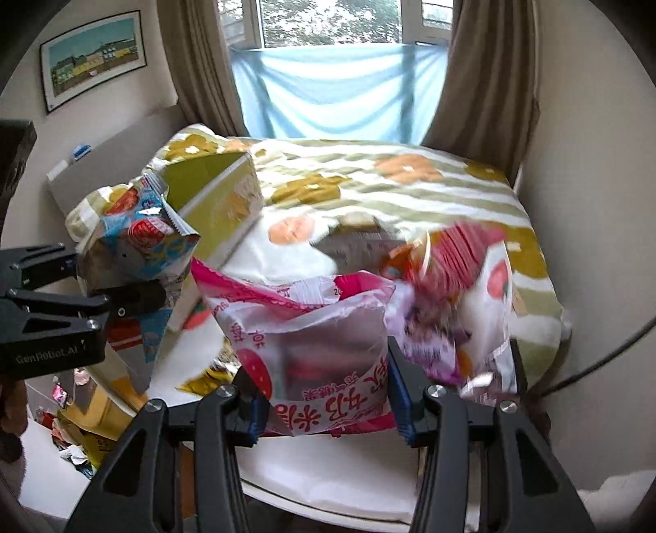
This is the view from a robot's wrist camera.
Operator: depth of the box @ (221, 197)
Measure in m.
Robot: 0.324 meters.
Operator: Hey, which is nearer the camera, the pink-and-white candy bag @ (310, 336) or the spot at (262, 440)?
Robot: The pink-and-white candy bag @ (310, 336).
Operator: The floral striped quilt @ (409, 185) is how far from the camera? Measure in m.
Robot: 0.839 meters.
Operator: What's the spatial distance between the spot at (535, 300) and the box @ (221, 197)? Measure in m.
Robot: 0.679 meters.
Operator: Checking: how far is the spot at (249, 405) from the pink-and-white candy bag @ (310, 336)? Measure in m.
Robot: 0.033 meters.
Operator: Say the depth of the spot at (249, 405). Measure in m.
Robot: 0.075 meters.
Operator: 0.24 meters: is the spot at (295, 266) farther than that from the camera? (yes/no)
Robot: Yes.
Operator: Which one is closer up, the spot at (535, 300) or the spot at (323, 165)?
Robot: The spot at (535, 300).
